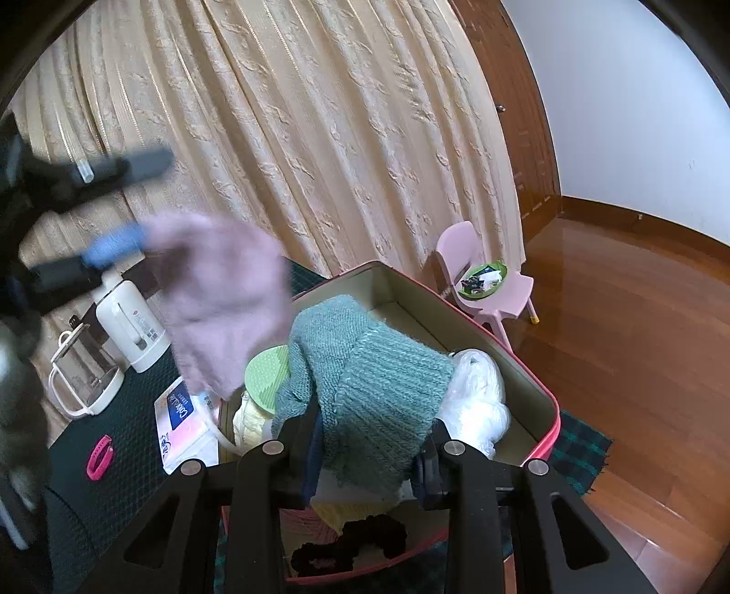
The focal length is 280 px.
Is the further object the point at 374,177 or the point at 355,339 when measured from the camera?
the point at 374,177

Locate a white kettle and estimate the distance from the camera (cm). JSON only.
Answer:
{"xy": [127, 320], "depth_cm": 42.3}

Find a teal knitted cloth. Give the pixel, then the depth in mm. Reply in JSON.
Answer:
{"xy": [379, 388], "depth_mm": 93}

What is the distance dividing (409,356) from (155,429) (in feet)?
1.309

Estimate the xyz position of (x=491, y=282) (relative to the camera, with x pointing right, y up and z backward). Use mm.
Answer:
(484, 152, -1012)

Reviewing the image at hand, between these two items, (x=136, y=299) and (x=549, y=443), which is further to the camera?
(x=136, y=299)

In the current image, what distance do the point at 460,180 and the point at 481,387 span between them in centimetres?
112.9

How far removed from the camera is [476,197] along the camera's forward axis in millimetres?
1102

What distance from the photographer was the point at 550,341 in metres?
1.060

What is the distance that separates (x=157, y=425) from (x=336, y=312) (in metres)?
0.248

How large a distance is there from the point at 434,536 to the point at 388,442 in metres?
0.048

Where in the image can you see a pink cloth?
(223,296)

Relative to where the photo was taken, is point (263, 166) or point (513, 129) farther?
point (513, 129)

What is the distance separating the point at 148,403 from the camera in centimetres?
36.1

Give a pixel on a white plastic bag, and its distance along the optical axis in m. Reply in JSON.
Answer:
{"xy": [474, 393], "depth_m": 0.128}

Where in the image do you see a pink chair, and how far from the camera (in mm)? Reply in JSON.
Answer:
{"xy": [518, 291], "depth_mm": 969}

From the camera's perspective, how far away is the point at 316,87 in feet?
1.932

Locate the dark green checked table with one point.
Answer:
(114, 457)

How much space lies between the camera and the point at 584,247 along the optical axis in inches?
56.81

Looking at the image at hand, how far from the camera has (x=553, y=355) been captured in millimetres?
1003

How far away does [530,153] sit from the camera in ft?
4.676

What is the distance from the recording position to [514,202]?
118.2cm

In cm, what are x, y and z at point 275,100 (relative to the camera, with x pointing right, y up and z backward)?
(-25.6, 62.8, -58.8)
